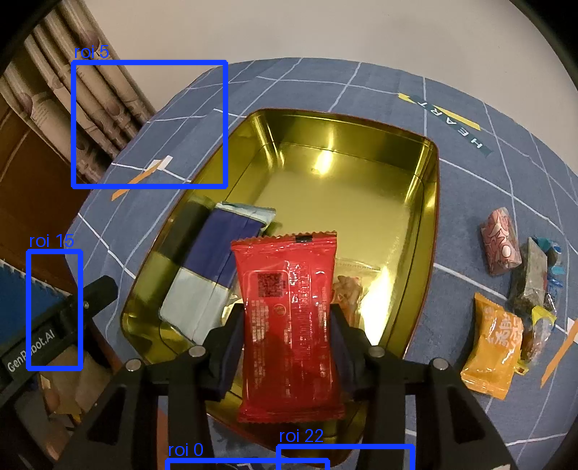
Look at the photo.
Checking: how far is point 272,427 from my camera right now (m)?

0.10

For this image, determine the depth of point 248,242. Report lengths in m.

0.13

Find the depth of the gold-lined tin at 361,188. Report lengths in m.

0.18

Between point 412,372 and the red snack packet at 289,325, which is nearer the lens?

point 412,372

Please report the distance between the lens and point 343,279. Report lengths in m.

0.15

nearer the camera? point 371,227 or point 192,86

point 371,227

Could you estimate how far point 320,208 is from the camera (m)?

0.18

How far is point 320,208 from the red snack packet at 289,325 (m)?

0.11

